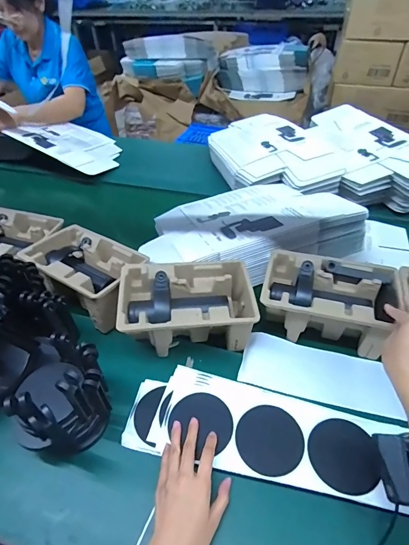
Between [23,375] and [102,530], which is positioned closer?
[102,530]

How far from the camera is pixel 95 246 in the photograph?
70.6cm

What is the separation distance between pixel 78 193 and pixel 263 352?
1.116 metres

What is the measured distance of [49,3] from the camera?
1.325 m

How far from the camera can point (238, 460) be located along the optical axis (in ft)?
1.522

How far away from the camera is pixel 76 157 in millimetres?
1149

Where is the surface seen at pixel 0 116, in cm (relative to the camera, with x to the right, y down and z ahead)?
(-69.8, -53.4, 115.8)

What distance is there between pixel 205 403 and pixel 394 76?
5.626 ft

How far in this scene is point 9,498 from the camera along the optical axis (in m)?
0.459

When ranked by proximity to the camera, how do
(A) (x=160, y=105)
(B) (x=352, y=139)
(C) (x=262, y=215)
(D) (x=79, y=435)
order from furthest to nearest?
(A) (x=160, y=105) > (B) (x=352, y=139) > (C) (x=262, y=215) > (D) (x=79, y=435)

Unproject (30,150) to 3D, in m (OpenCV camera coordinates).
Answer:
(-0.618, -0.433, 1.203)

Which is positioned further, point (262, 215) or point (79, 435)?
point (262, 215)

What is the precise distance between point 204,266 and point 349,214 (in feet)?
1.158

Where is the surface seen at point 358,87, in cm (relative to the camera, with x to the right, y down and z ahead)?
(73.3, -88.5, 163.0)

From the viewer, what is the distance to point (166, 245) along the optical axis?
704 millimetres

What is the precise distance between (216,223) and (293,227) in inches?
6.50

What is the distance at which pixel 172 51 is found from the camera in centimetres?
193.1

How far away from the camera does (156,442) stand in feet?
1.605

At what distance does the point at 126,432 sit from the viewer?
1.666 ft

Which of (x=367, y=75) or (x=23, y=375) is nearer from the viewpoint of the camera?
(x=23, y=375)

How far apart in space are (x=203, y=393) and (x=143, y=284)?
0.216 metres

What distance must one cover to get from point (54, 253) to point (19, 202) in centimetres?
88.0

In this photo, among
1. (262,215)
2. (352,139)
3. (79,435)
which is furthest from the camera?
(352,139)
